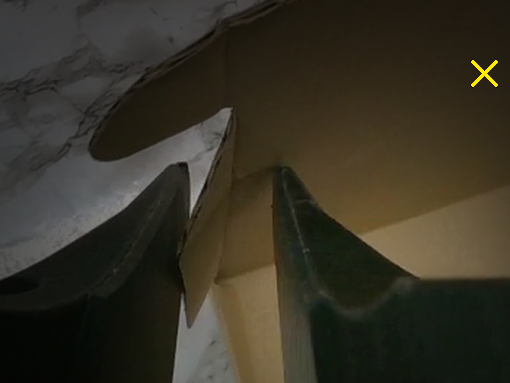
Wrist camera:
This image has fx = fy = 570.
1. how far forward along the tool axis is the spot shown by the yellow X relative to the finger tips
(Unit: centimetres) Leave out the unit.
3.0
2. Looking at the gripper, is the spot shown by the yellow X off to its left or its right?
right
